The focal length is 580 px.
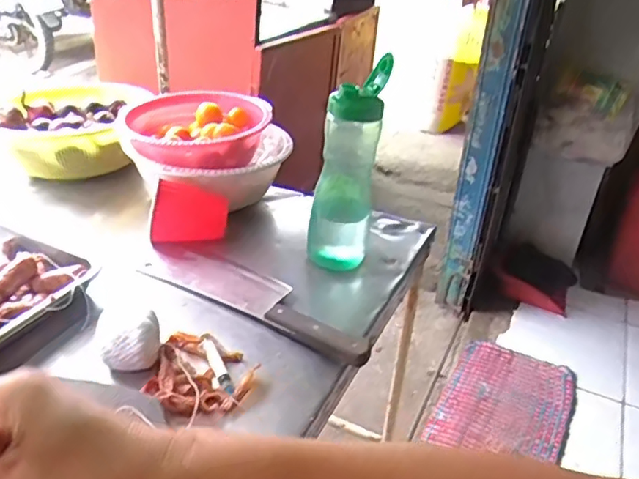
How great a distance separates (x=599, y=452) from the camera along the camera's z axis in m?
1.453

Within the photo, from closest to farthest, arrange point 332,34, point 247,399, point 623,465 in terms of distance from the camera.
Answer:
point 247,399, point 623,465, point 332,34

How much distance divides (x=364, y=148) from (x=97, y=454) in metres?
0.586

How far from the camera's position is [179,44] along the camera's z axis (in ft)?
5.781

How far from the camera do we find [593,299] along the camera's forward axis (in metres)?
2.007

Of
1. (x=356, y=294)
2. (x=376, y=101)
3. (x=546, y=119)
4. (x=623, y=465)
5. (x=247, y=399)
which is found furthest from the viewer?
(x=546, y=119)

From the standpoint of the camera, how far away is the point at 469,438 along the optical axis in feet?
4.774

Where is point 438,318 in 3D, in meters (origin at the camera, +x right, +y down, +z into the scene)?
(0.397, 0.263, 1.944)

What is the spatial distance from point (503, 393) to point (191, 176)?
1.092 metres

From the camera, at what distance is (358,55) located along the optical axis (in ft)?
7.624

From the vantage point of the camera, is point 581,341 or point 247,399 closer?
point 247,399

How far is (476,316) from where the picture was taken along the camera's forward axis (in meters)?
1.917

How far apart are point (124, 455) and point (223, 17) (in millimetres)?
1557

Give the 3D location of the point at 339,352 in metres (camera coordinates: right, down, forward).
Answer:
(0.023, 0.130, 0.671)

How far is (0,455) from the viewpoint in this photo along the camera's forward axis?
26.6 centimetres

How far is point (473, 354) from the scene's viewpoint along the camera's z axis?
169.6 centimetres

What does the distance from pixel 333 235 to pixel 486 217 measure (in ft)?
3.148

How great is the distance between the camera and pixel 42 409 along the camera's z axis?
272mm

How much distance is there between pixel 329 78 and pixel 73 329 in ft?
5.602

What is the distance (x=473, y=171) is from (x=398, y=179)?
35.43 inches

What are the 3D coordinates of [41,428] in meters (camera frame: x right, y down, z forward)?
(-0.127, 0.087, 0.267)

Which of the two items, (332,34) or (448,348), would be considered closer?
(448,348)

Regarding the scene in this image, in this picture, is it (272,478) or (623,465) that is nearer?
(272,478)
